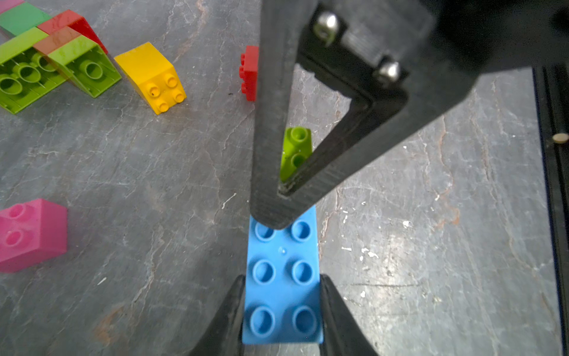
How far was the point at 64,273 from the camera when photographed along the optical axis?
0.425ft

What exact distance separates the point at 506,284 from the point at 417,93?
7.15 inches

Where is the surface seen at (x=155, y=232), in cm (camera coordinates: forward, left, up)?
(14.3, 9.1, -3.6)

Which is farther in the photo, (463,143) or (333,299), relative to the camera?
(463,143)

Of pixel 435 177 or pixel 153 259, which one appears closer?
pixel 153 259

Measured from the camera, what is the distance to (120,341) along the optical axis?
0.118 metres

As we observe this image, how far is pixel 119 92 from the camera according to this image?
0.191 meters

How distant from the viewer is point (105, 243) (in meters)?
0.138

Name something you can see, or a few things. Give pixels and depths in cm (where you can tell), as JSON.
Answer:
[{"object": "blue lego brick", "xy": [282, 256], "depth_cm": 8.7}, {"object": "yellow brick", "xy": [150, 76], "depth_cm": 15.9}, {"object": "pink brick", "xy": [31, 234]}]

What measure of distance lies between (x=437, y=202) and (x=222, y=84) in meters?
0.224

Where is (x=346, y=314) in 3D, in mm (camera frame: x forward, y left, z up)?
(70, -22, -44)

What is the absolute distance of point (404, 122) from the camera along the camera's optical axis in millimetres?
61

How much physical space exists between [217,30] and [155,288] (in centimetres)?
25.6

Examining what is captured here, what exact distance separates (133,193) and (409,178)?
22.8 centimetres

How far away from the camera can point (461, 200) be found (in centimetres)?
17.1

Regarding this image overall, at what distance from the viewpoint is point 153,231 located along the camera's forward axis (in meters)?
0.143

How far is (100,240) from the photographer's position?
139 millimetres

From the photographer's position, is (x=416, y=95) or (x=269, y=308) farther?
(x=269, y=308)
